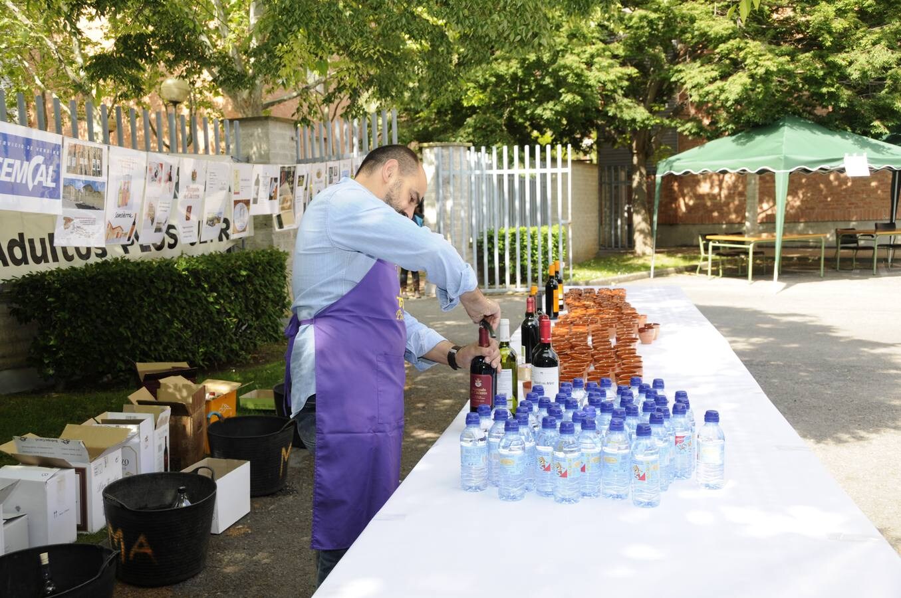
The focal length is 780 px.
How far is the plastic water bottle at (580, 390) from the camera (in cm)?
287.3
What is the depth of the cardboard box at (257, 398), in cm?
593.0
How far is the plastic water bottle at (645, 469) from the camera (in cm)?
213.5
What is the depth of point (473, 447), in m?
2.318
